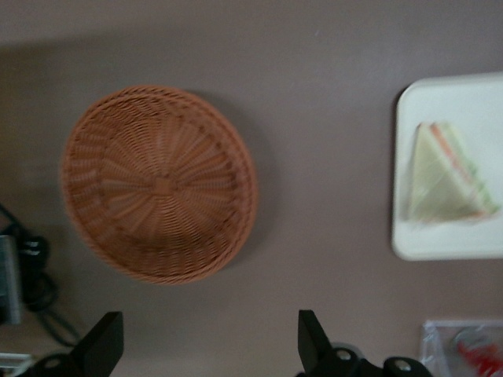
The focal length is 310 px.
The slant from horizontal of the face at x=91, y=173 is 40°.
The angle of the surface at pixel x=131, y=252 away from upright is 35°.
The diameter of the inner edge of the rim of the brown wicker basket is 27.0 cm.
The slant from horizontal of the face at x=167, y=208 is 2°.
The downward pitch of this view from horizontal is 78°.
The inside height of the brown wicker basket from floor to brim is 4.5 cm.
